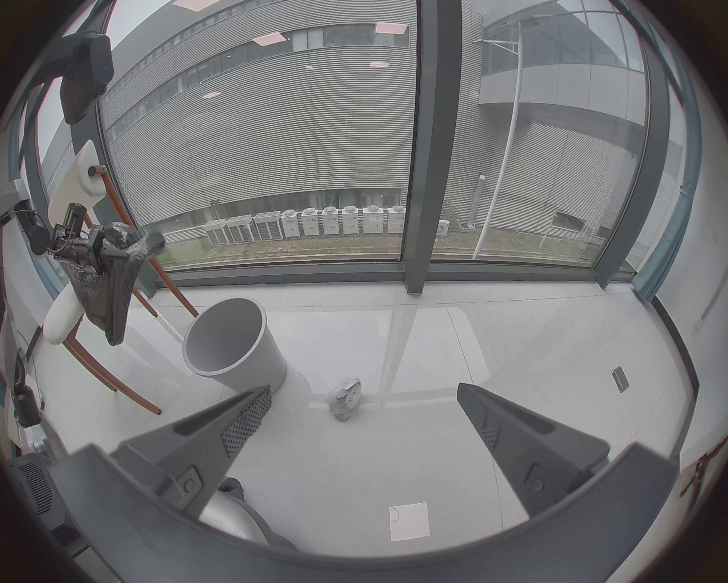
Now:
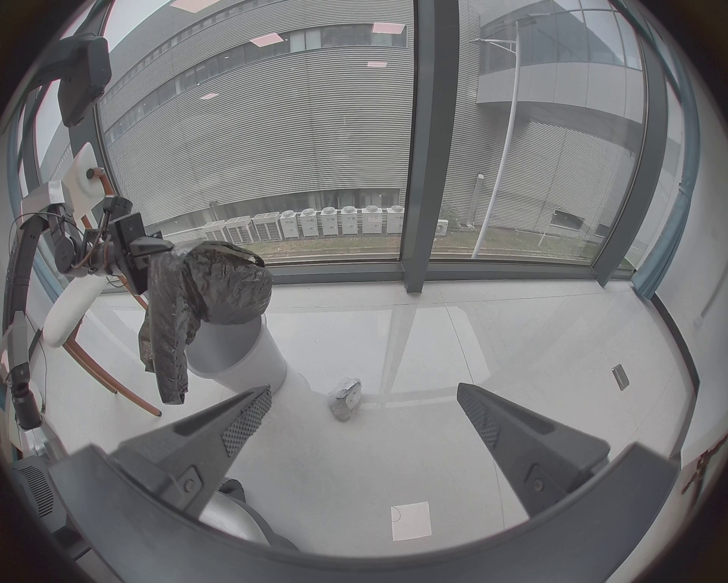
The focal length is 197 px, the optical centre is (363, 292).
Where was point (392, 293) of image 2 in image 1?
[393, 293]
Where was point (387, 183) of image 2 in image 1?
[388, 184]
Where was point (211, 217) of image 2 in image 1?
[212, 216]
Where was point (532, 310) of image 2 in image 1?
[532, 311]
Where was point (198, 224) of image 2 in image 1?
[199, 223]
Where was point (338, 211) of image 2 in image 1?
[339, 210]
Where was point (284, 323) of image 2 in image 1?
[285, 322]
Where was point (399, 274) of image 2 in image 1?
[400, 274]
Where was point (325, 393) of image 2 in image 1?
[324, 392]
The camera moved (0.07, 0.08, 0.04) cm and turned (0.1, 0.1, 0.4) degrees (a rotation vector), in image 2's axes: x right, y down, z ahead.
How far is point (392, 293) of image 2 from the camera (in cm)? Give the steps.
In image 1: (393, 293)
Lens distortion: small
With the camera's turn undone = (393, 293) rotated by (-0.1, -0.1, -0.4) degrees = (393, 293)
Disparity in x = 393 - 392 = 1 px, too small to triangulate
Depth by eye: about 82.4 cm
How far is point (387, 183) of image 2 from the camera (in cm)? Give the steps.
In image 1: (388, 184)
Lens distortion: too large to triangulate
Depth by eye: about 67.7 cm
